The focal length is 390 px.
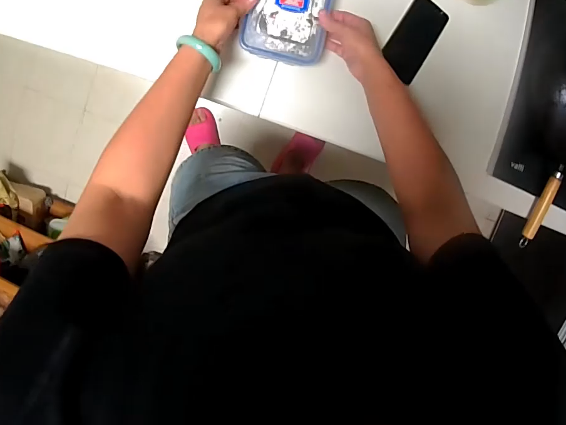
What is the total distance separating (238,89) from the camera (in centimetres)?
60.4

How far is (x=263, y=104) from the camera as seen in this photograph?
0.617 m

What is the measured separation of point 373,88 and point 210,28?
0.228m

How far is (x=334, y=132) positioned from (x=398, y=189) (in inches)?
8.51

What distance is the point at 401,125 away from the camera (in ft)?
1.487

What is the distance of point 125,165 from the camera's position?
36.7 centimetres

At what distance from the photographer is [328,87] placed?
0.617 metres

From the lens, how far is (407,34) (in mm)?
836

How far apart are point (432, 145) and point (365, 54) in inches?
5.96

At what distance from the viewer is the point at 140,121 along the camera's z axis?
384mm

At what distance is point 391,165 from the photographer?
0.467 m

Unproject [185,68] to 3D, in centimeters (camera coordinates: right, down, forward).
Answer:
(-11.4, -16.7, 41.7)

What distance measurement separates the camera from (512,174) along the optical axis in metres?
0.703

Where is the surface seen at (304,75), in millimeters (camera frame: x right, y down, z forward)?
(39, -225, 608)

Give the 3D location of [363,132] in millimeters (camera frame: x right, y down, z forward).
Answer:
(141, -135, 646)
